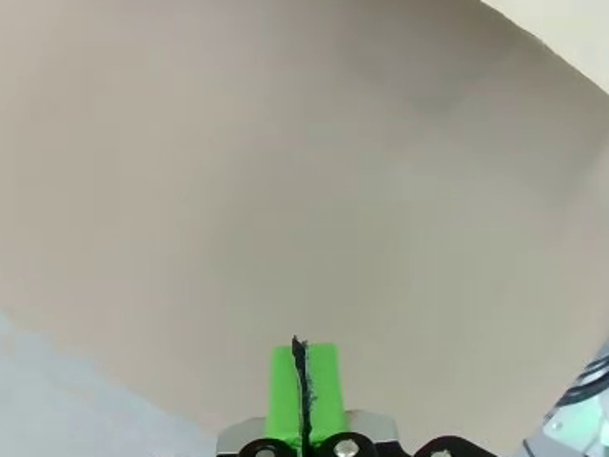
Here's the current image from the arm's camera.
Measured from the camera, the spot at x=486, y=42 is 14.0 in away.
The front-to-back separation from the spot at x=436, y=71 back to the spot at x=213, y=414 is 3.8 in.
The distance from the camera to the spot at x=27, y=132 comes out to 15.6 in.
The distance between the lens and the spot at x=33, y=409 is 61.2 in.
By my estimate, the spot at x=84, y=416 is 60.6 in from the camera.
The distance from the spot at x=84, y=416 to the spot at x=486, y=42 is 60.3 in.
From the lens, the spot at x=43, y=395 is about 60.4 in away.
